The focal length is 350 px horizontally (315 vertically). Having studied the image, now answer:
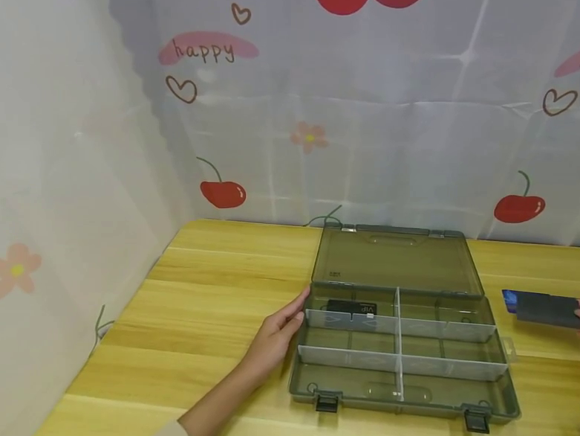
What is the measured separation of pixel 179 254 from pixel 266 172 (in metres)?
0.259

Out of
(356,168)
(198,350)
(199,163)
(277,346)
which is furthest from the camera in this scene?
(199,163)

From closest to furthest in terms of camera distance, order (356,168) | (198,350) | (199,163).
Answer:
(198,350) < (356,168) < (199,163)

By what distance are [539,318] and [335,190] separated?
43.8 cm

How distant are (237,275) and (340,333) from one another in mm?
236

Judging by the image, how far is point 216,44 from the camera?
54.4 centimetres

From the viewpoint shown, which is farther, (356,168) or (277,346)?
(356,168)

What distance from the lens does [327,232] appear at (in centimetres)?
75.7

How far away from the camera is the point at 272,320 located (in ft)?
1.798

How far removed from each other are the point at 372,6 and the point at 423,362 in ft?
1.832

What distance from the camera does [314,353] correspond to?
52.9 cm

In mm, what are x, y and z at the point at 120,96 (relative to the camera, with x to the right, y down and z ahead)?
(-256, -206, 569)

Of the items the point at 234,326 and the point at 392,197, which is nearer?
the point at 234,326

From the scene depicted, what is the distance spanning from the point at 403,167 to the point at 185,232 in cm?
49.5

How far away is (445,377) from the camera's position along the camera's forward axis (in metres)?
0.503

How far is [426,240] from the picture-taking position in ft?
2.363

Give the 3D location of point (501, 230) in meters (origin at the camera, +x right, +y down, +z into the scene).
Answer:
(0.445, 0.031, 0.701)

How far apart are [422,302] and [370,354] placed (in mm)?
143

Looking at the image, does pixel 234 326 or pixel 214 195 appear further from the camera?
pixel 214 195

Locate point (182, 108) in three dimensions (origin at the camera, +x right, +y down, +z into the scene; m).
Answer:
(-0.188, -0.214, 0.644)

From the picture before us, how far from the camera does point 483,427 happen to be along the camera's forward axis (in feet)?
1.390

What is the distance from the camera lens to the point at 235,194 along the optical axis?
77.7cm

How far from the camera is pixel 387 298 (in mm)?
611
